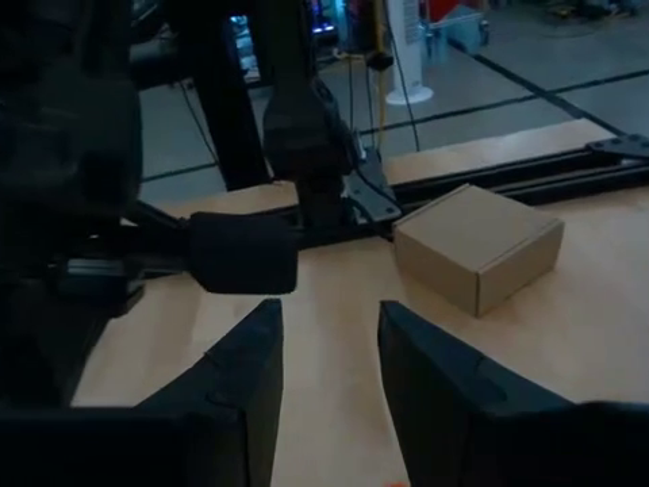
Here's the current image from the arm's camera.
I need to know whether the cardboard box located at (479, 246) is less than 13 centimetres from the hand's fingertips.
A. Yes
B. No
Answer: B
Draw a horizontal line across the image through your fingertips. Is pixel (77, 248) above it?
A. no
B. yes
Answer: B
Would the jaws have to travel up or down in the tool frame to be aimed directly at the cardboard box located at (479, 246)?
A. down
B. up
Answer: A
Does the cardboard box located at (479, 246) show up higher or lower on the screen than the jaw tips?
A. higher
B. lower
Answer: A
